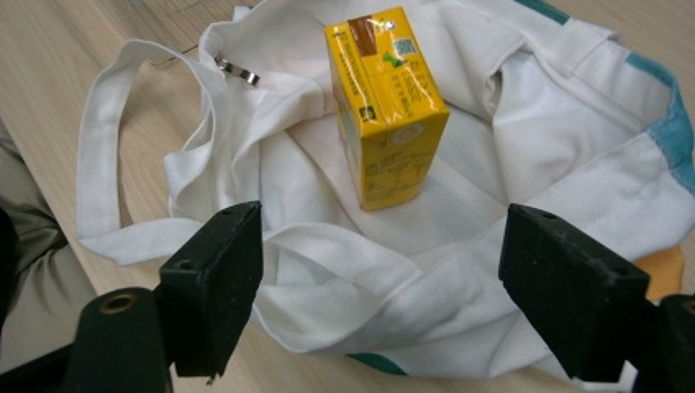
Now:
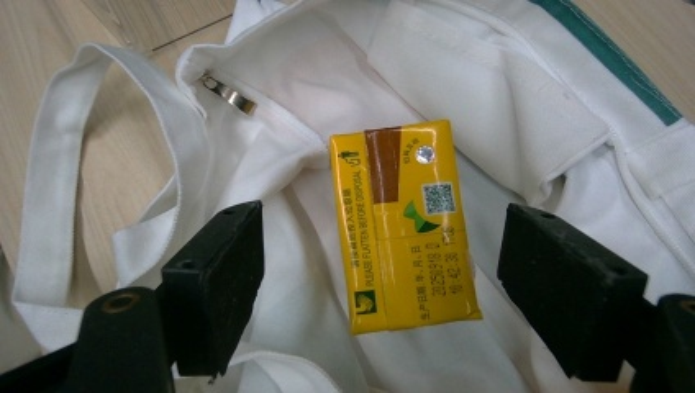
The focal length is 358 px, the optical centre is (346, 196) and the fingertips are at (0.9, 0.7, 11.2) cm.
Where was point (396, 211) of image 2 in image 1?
[377, 59]
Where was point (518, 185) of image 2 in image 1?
[473, 100]
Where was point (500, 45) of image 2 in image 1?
[436, 5]
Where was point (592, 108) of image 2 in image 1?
[508, 25]
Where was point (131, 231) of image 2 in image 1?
[178, 154]
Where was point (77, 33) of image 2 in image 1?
[106, 57]
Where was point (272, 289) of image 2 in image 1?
[293, 201]
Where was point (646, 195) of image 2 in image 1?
[563, 76]
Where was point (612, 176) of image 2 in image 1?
[536, 70]
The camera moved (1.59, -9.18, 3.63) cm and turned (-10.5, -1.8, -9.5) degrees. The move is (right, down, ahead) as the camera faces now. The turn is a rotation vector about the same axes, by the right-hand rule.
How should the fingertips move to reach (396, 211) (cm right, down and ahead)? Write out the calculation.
Same point in image 1: (377, 59)
Lens distortion: small
Corrected for the turn = (377, 59) rotated by (10.5, 1.8, 9.5) degrees = (422, -14)
Shift in y = -14 - 211 = -225 px
Pixels from centre = -14 - 196 = -210 px
Depth = (focal length * move down - pixels from centre * move ahead) / shift = (358 * (-9.18) - (-210) * 3.63) / (-225) = (-3286.44 - (-762.3)) / (-225) = -2524.14 / (-225) = 11.2 cm
Right of the camera = (x - centre x) * depth / focal length = (396 - 346) * 11.2 / 358 = 1.6 cm
Down from the camera = (y - centre y) * depth / focal length = (211 - 196) * 11.2 / 358 = 0.5 cm
Offset = (right, down, depth) - fingertips = (1.6, 0.5, 11.2) - (0.9, 0.7, 11.2) = (0.7, -0.2, 0.0) cm
Between the fingers? yes
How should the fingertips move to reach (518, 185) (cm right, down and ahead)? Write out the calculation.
Same point in image 1: (473, 100)
Lens distortion: small
Corrected for the turn = (473, 100) rotated by (10.5, 1.8, 9.5) degrees = (515, 50)
Shift in y = 50 - 185 = -135 px
Pixels from centre = 50 - 196 = -146 px
Depth = (focal length * move down - pixels from centre * move ahead) / shift = (358 * (-9.18) - (-146) * 3.63) / (-135) = (-3286.44 - (-529.98)) / (-135) = -2756.46 / (-135) = 20.4 cm
Right of the camera = (x - centre x) * depth / focal length = (518 - 346) * 20.4 / 358 = 9.8 cm
Down from the camera = (y - centre y) * depth / focal length = (185 - 196) * 20.4 / 358 = -0.6 cm
Offset = (right, down, depth) - fingertips = (9.8, -0.6, 20.4) - (0.9, 0.7, 11.2) = (8.9, -1.3, 9.2) cm
Between the fingers? no
